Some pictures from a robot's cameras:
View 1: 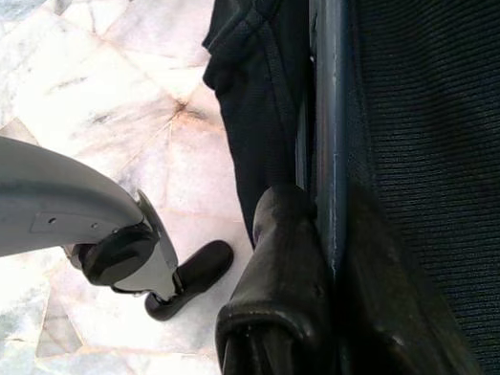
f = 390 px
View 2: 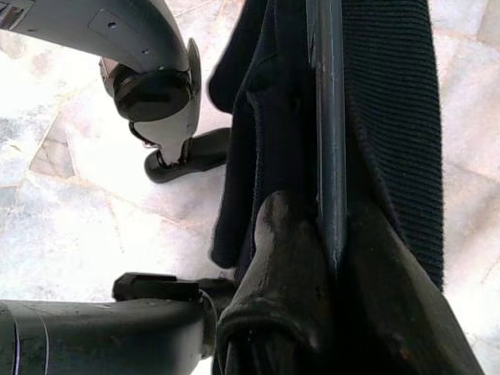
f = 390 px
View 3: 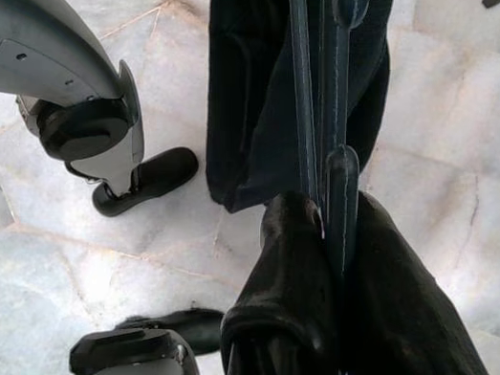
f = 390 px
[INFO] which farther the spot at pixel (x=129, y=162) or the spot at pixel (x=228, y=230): The spot at pixel (x=228, y=230)
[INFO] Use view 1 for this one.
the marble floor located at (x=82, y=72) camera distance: 98.8 cm
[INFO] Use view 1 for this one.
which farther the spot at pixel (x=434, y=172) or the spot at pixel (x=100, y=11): The spot at pixel (x=100, y=11)
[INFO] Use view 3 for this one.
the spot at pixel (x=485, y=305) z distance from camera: 64.8 cm
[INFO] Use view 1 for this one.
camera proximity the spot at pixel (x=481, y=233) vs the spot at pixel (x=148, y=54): The spot at pixel (x=481, y=233)
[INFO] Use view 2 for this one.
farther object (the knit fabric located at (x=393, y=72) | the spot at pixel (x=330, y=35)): The knit fabric located at (x=393, y=72)
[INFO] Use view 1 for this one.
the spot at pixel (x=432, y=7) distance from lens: 10.5 cm
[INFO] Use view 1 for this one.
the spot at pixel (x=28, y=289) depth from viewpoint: 80.4 cm
